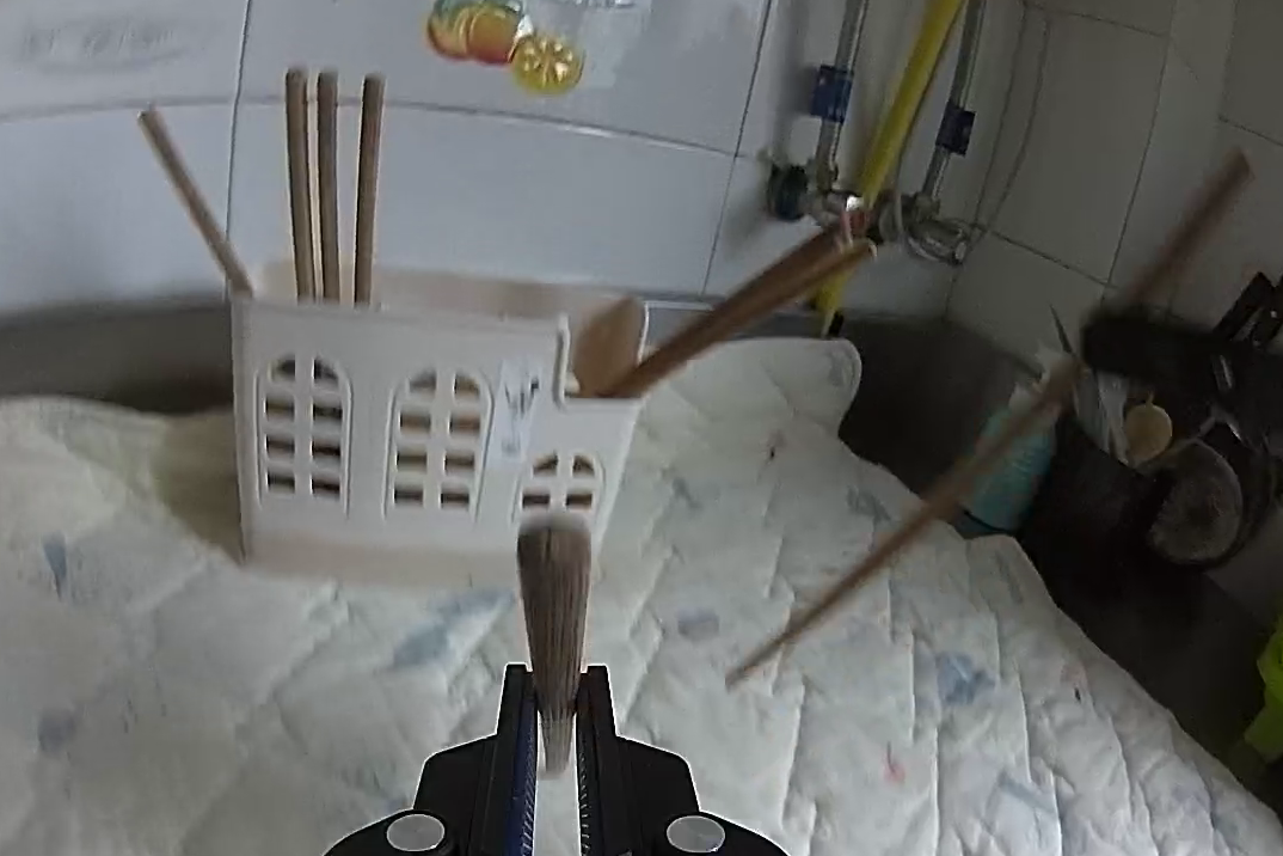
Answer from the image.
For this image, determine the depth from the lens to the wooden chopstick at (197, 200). From the viewpoint of this photo, the wooden chopstick at (197, 200) is 0.252 metres away.
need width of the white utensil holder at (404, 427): Edge to edge, the white utensil holder at (404, 427) spans 0.186 metres.
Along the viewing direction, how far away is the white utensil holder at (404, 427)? The white utensil holder at (404, 427) has a depth from the camera of 0.321 metres.
